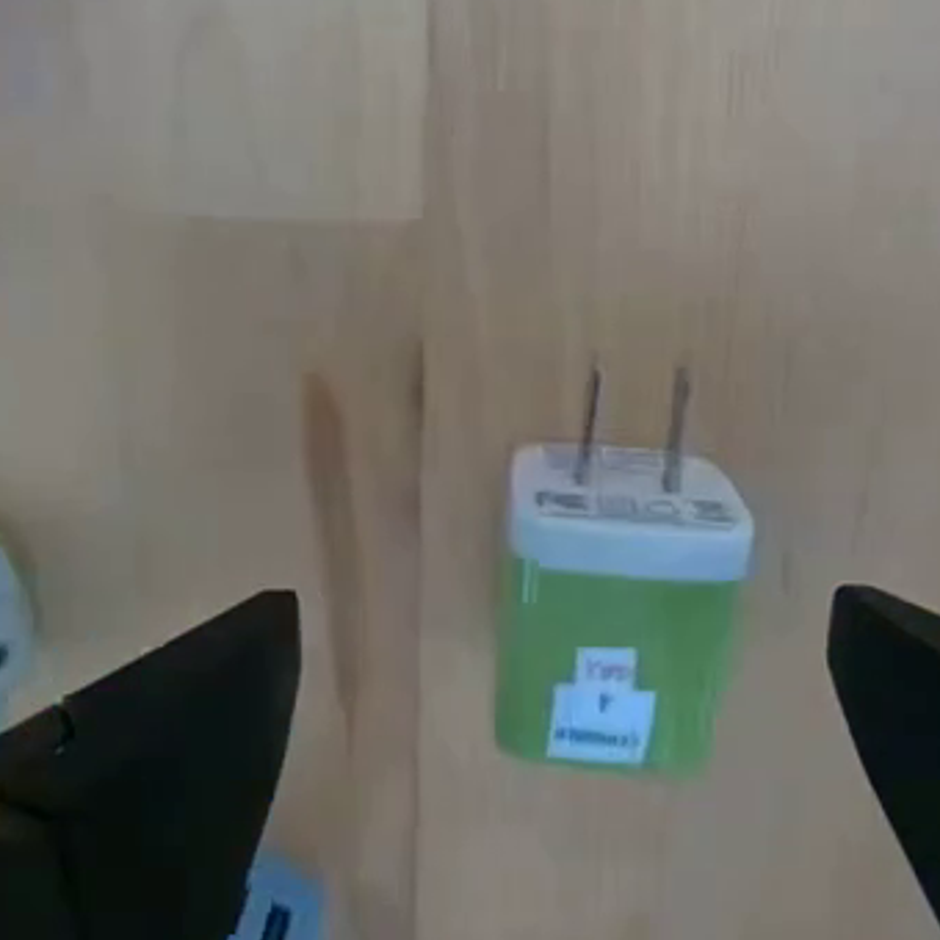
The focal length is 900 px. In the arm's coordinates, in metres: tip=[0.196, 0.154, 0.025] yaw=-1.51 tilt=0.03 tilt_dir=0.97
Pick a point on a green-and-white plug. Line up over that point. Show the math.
Green-and-white plug: pixel (620, 634)
Where the gripper would land: (574, 600)
Offset right in the image: about 0.007 m
Offset up in the image: about -0.004 m
Image right, in the arm's axes = (cos(yaw), sin(yaw)) = (cos(-1.51), sin(-1.51)) = (0.061, -0.998)
Image up, in the arm's axes = (-sin(yaw), cos(yaw)) = (0.998, 0.061)
Move = offset right * image right + offset up * image up = 0.007 * (0.061, -0.998) + (-0.004) * (0.998, 0.061) = (-0.004, -0.007) m
Goal = tip + move = (0.196, 0.154) + (-0.004, -0.007) = (0.192, 0.147) m
Length of the move = sqrt((-0.004)^2 + (-0.007)^2) = 0.008 m
Lined up before moving (within 0.02 m)? 0.008 < 0.02, so yes
